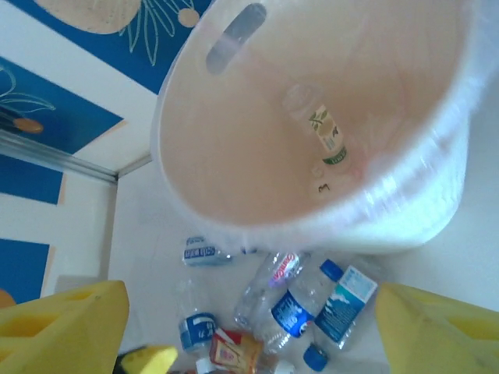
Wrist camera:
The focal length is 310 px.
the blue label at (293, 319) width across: 5 centimeters
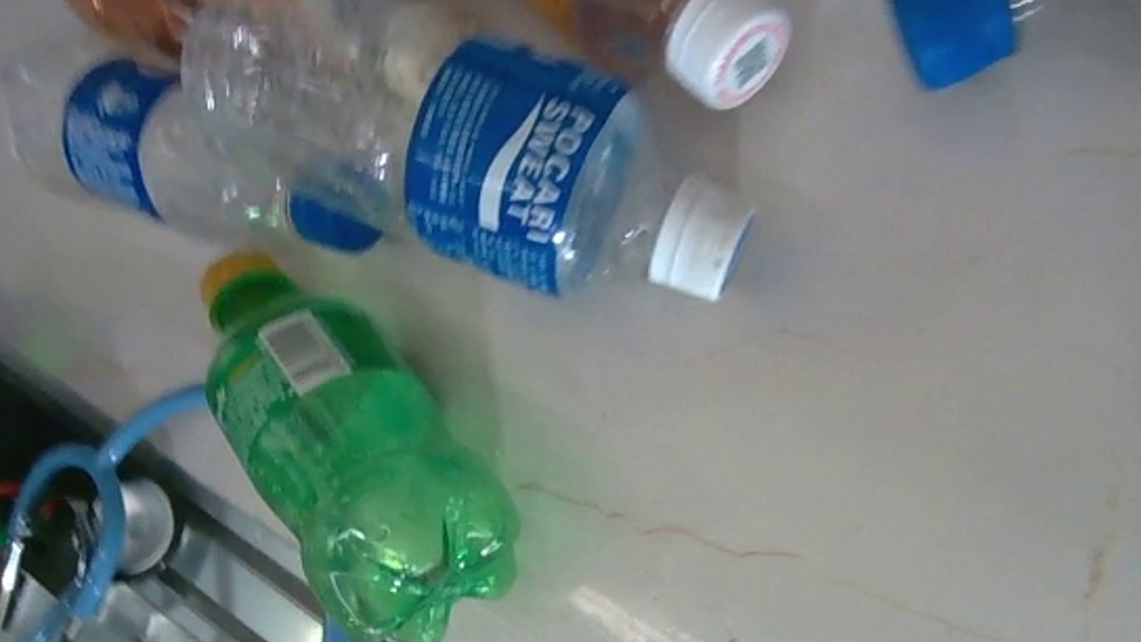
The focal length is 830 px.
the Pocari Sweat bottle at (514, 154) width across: 6 centimeters
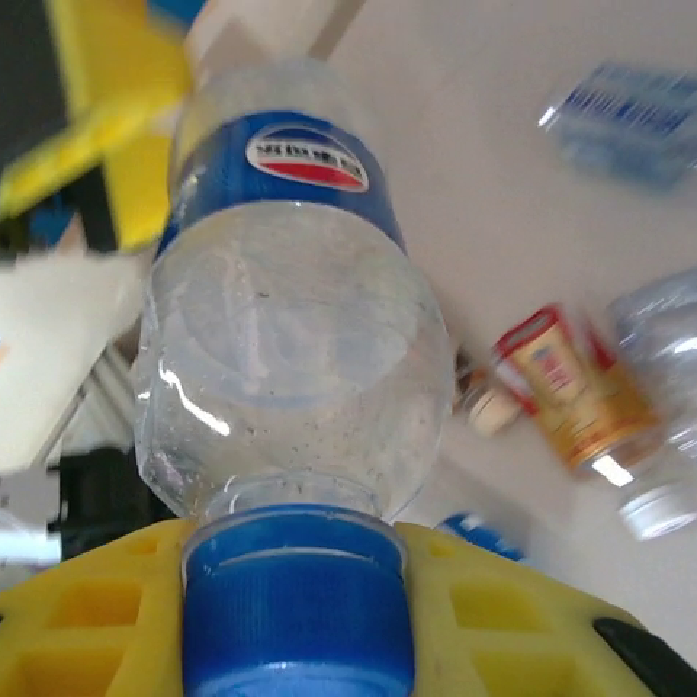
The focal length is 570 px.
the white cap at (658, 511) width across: 2 centimeters
